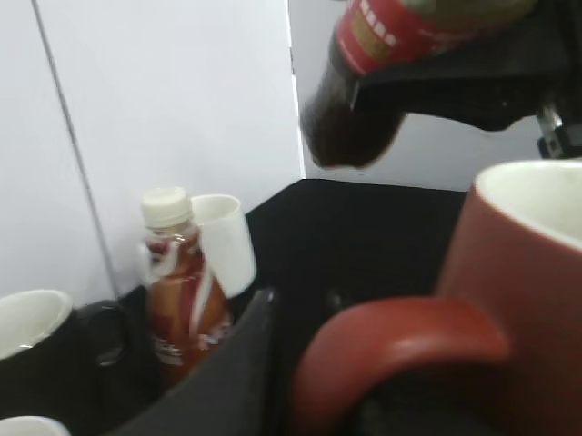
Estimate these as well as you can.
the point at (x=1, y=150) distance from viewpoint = 371 millimeters
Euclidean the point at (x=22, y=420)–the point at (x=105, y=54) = 340 millimeters
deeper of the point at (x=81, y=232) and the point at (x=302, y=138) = The point at (x=302, y=138)
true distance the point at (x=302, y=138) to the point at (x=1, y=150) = 510 millimeters
